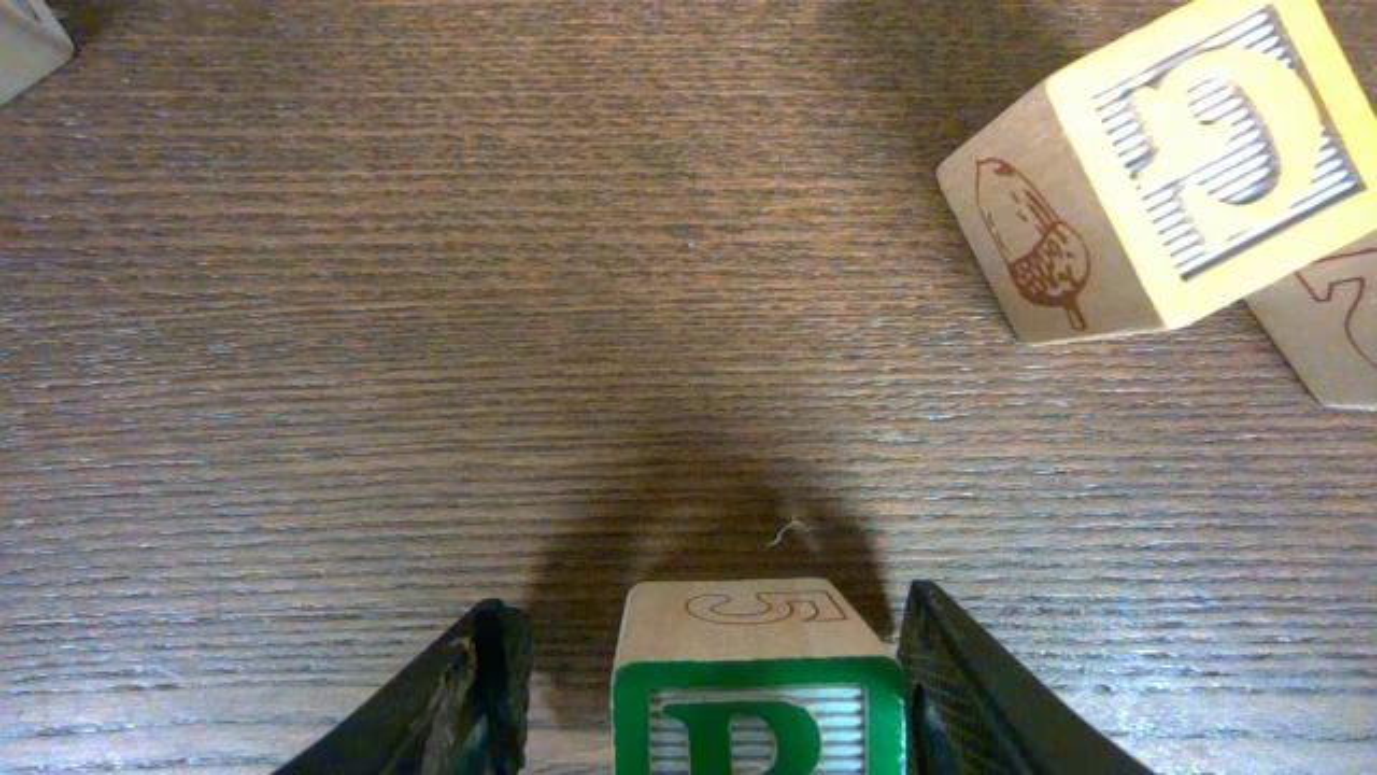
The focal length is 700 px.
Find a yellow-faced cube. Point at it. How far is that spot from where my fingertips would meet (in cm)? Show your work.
Where the fingertips would meet: at (682, 636), depth ≈ 9.5 cm
Yellow-faced cube: at (1165, 181), depth ≈ 7.3 cm
Forward = object depth − fingertip depth = 7.3 − 9.5 = -2.2 cm
Right of the fingertips ≈ 5.1 cm
Down from the fingertips ≈ -5.6 cm
Straight-line distance = √(forward² + right² + down²) = √((-2.2)² + 5.1² + (-5.6)²) = 7.9 cm
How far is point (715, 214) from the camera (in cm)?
10.3
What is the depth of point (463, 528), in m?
0.102
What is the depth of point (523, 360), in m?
0.102
